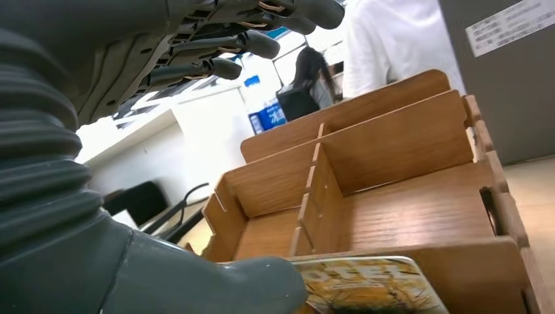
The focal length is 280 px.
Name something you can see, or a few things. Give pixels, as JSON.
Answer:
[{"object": "yellow patterned card", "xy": [366, 284]}]

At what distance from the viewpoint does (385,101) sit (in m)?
0.238

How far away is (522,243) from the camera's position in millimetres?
103

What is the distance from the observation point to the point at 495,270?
11.1 centimetres

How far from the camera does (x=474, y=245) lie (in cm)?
10.9

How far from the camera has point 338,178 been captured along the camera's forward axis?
24.6 centimetres

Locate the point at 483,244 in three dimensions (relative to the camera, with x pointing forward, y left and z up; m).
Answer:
(0.108, -0.079, -0.033)

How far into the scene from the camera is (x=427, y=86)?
221 mm

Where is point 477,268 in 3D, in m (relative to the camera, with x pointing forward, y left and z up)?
(0.113, -0.081, -0.044)

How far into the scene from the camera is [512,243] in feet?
0.341

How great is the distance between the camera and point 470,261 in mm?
113
